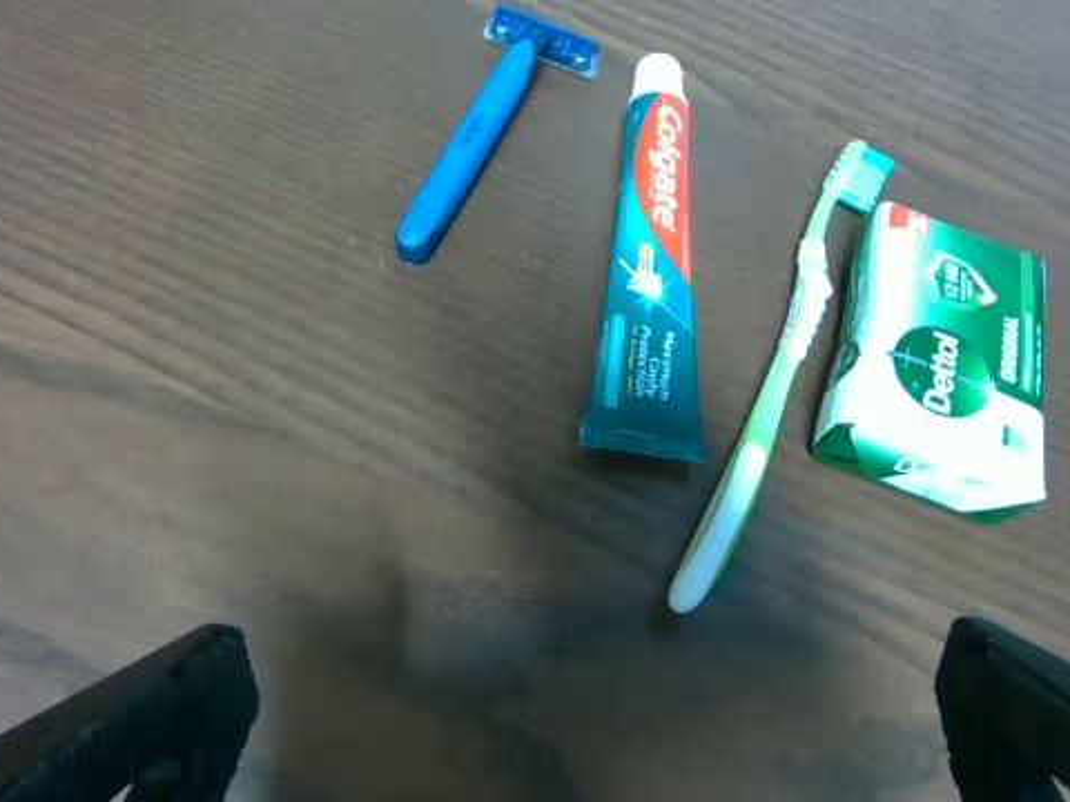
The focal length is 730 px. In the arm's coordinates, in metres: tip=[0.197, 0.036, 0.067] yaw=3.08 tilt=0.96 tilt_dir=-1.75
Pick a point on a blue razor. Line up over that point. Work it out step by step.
Blue razor: pixel (536, 41)
Spot straight below the gripper: (512, 714)
Offset right in the picture ≈ -0.004 m
Offset up in the picture ≈ 0.218 m
Picture right, in the arm's axes = (cos(yaw), sin(yaw)) = (cos(3.08), sin(3.08)) = (-0.998, 0.062)
Picture up, in the arm's axes = (-sin(yaw), cos(yaw)) = (-0.062, -0.998)
Move = offset right × picture right + offset up × picture up = -0.004 × (-0.998, 0.062) + 0.218 × (-0.062, -0.998) = (-0.010, -0.218) m
Target = tip + move = (0.197, 0.036) + (-0.010, -0.218) = (0.187, -0.182) m
Distance to move = √((-0.010)² + (-0.218)²) = 0.218 m
Lined up before moving (within 0.02 m)? 0.218 ≥ 0.02, so no
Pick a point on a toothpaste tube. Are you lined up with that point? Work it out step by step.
Toothpaste tube: pixel (645, 408)
Spot straight below the gripper: (512, 714)
Offset right in the picture ≈ 0.030 m
Offset up in the picture ≈ 0.075 m
Picture right, in the arm's axes = (cos(yaw), sin(yaw)) = (cos(3.08), sin(3.08)) = (-0.998, 0.062)
Picture up, in the arm's axes = (-sin(yaw), cos(yaw)) = (-0.062, -0.998)
Move = offset right × picture right + offset up × picture up = 0.030 × (-0.998, 0.062) + 0.075 × (-0.062, -0.998) = (-0.035, -0.073) m
Target = tip + move = (0.197, 0.036) + (-0.035, -0.073) = (0.162, -0.037) m
Distance to move = √((-0.035)² + (-0.073)²) = 0.081 m
Lined up (within 0.02 m)? 0.081 ≥ 0.02, so no
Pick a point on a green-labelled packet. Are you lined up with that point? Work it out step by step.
Green-labelled packet: pixel (932, 408)
Spot straight below the gripper: (512, 714)
Offset right in the picture ≈ 0.103 m
Offset up in the picture ≈ 0.072 m
Picture right, in the arm's axes = (cos(yaw), sin(yaw)) = (cos(3.08), sin(3.08)) = (-0.998, 0.062)
Picture up, in the arm's axes = (-sin(yaw), cos(yaw)) = (-0.062, -0.998)
Move = offset right × picture right + offset up × picture up = 0.103 × (-0.998, 0.062) + 0.072 × (-0.062, -0.998) = (-0.107, -0.065) m
Target = tip + move = (0.197, 0.036) + (-0.107, -0.065) = (0.090, -0.029) m
Distance to move = √((-0.107)² + (-0.065)²) = 0.125 m
Lined up (within 0.02 m)? 0.125 ≥ 0.02, so no
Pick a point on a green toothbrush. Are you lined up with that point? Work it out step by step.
Green toothbrush: pixel (863, 165)
Spot straight below the gripper: (512, 714)
Offset right in the picture ≈ 0.113 m
Offset up in the picture ≈ 0.179 m
Picture right, in the arm's axes = (cos(yaw), sin(yaw)) = (cos(3.08), sin(3.08)) = (-0.998, 0.062)
Picture up, in the arm's axes = (-sin(yaw), cos(yaw)) = (-0.062, -0.998)
Move = offset right × picture right + offset up × picture up = 0.113 × (-0.998, 0.062) + 0.179 × (-0.062, -0.998) = (-0.124, -0.172) m
Target = tip + move = (0.197, 0.036) + (-0.124, -0.172) = (0.073, -0.136) m
Distance to move = √((-0.124)² + (-0.172)²) = 0.212 m
Lined up (within 0.02 m)? 0.212 ≥ 0.02, so no
